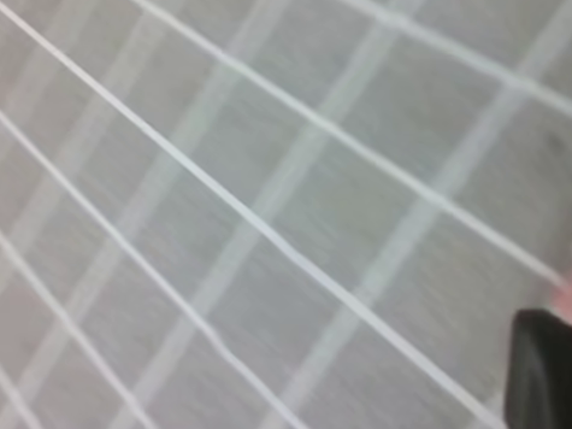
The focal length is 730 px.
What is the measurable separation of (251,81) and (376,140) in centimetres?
5.3

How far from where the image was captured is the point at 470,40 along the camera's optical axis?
0.203 metres

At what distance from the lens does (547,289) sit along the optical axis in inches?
7.16

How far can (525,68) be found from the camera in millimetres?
193

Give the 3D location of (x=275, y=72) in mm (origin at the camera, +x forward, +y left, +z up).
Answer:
(238, 4, 46)

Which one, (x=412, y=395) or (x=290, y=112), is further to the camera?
(x=290, y=112)

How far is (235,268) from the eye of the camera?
0.236 metres

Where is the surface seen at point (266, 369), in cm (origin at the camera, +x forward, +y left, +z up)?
(22.4, 0.6, -4.7)

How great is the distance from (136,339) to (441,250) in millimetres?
114

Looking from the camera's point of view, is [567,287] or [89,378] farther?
[89,378]

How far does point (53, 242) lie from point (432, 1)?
168mm

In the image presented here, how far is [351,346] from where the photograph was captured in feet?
0.687

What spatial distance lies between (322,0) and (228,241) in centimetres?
8.3

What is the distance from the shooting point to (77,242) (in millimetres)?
278

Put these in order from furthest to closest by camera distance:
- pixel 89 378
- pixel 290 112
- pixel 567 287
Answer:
1. pixel 89 378
2. pixel 290 112
3. pixel 567 287

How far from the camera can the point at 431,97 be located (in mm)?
206

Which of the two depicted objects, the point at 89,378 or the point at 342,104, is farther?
the point at 89,378

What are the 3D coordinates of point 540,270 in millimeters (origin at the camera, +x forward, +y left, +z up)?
(183, -63, -14)

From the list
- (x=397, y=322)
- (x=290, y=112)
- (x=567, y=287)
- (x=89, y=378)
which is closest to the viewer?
(x=567, y=287)

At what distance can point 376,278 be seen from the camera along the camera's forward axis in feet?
0.681

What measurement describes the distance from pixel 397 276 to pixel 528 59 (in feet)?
0.220

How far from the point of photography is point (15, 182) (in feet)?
0.994

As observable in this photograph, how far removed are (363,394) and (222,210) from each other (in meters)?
0.076
